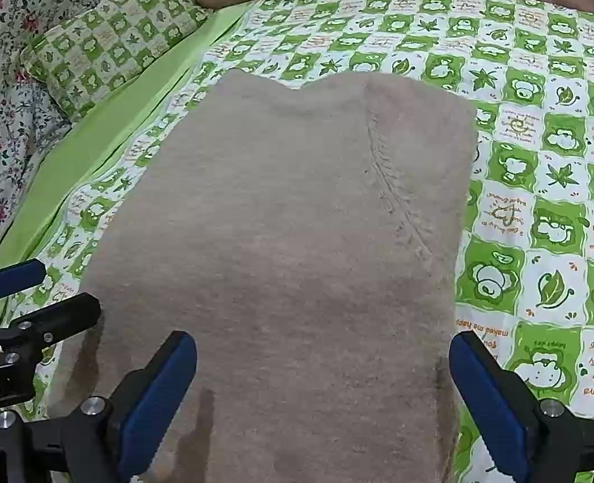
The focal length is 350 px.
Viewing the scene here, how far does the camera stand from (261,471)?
0.406 feet

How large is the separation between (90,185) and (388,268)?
1.217ft

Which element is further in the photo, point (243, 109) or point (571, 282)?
point (243, 109)

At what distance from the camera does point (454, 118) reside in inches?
7.65

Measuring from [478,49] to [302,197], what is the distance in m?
0.265

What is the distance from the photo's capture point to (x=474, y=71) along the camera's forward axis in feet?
0.861

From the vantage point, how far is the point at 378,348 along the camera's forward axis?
133 mm

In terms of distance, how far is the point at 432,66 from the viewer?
283mm

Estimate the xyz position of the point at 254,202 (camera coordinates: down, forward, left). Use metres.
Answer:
(-0.020, 0.181, 0.022)

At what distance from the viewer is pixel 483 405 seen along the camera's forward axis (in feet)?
0.260

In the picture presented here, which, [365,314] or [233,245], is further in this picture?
[233,245]

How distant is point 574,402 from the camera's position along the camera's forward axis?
0.371 feet

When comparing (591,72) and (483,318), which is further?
(591,72)

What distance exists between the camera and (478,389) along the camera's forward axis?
84 mm

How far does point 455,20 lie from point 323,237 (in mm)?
338

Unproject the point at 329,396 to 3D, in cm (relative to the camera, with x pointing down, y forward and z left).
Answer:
(6.3, 13.1, -1.2)

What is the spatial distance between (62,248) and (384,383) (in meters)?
0.356
